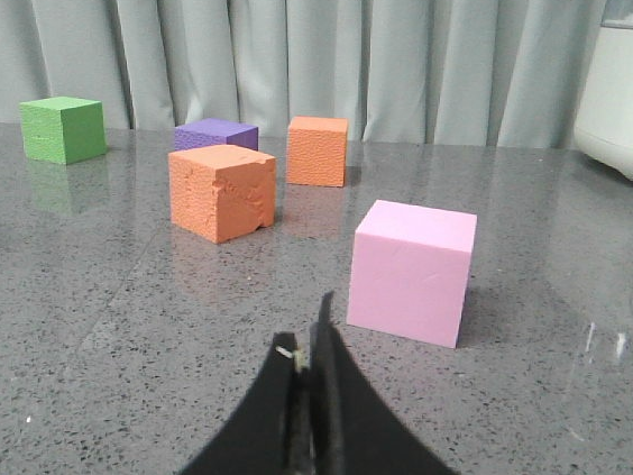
**Question:** If I drew a straight line from point column 225, row 200 to the pink block at pixel column 411, row 271, how long would it be (centimetres)? Just the number.
**Answer:** 17

**Question:** If I drew a straight line from point column 488, row 317 to point column 597, row 23, how long would it be (centimetres)? Just the number.
**Answer:** 55

**Question:** If I drew a straight line from point column 379, row 255 to point column 477, row 373, how long would it be (centimetres)? Just the number.
**Answer:** 8

**Question:** If I drew a straight line from point column 373, row 21 to point column 466, row 233, how long would it be (centimetres)? Just the number.
**Answer:** 49

